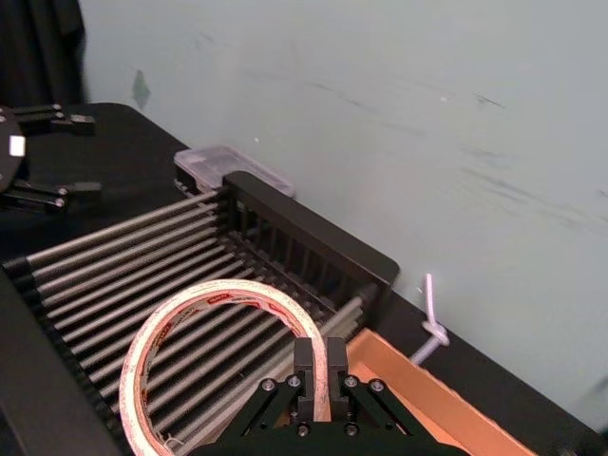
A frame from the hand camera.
Who's closer to the camera, pixel column 402, row 370 or the white tape @ column 218, row 293? Reply in plain English. -> The white tape @ column 218, row 293, it seems.
Depth comparison between pixel column 240, row 186 and pixel column 80, row 28: which is farther? Reply in plain English. -> I think pixel column 80, row 28.
Estimate depth: pixel column 453, row 249. Reply in plain English. -> The camera is 0.362 metres from pixel column 453, row 249.
Find the depth of pixel column 94, row 270. Reply in plain English. -> Pixel column 94, row 270 sits about 0.327 metres away.
Can you measure the white tape @ column 218, row 293 to pixel column 240, row 186? Reply in plain English. -> I'd say 0.217 metres.
Find the depth of pixel column 516, row 182. Reply in plain English. -> Pixel column 516, row 182 sits about 0.302 metres away.
Distance of pixel column 283, row 253 from the lens? Reply in plain English. -> 0.397 metres or so.
Pixel column 283, row 253 to pixel column 94, row 270, how far? Reply in plain English. -> Just about 0.177 metres.
